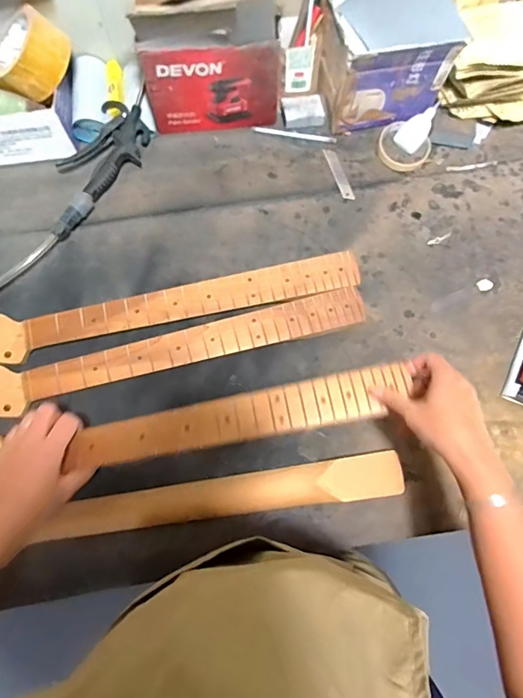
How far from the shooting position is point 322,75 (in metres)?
0.684

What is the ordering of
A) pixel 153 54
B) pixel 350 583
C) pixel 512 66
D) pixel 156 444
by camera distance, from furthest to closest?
pixel 512 66 → pixel 153 54 → pixel 156 444 → pixel 350 583

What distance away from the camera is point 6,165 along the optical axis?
2.241ft

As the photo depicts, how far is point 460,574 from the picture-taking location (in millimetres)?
523

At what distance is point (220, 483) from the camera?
591mm

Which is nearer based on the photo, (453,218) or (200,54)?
(200,54)

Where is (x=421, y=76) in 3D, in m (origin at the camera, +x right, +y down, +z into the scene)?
(0.235, -0.400, 0.622)

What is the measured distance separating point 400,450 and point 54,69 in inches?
28.51

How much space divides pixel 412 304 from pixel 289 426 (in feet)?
0.944

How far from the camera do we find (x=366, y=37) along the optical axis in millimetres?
601

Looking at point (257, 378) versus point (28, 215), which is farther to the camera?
point (28, 215)

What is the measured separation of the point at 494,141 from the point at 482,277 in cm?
24.8

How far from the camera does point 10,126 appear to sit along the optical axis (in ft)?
2.026

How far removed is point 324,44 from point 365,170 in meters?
0.196

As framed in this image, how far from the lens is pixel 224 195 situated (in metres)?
0.687

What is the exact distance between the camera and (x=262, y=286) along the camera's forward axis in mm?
619

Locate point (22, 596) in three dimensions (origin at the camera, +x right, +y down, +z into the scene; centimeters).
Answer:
(-28.5, 29.5, 51.6)

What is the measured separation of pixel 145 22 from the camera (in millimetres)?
523

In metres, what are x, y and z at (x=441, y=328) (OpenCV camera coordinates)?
(0.270, -0.031, 0.636)

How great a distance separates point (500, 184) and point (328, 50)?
1.137 ft

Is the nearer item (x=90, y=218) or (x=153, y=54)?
(x=153, y=54)

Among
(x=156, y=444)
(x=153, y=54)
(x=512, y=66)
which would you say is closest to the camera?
(x=156, y=444)

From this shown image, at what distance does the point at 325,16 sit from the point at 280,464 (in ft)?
2.146
